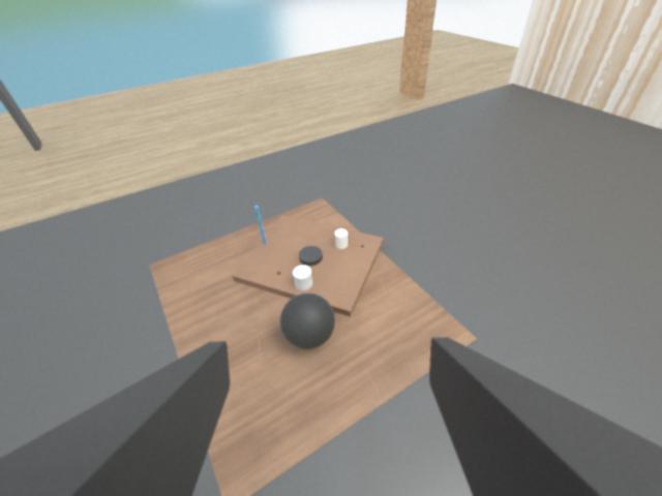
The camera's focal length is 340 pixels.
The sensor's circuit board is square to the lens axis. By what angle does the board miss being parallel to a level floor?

Around 47°.

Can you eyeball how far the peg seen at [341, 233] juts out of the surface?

Around 2.1 centimeters.

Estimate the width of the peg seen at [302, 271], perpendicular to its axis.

Around 2.1 centimeters.

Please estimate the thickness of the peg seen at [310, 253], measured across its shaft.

Around 3.0 centimeters.

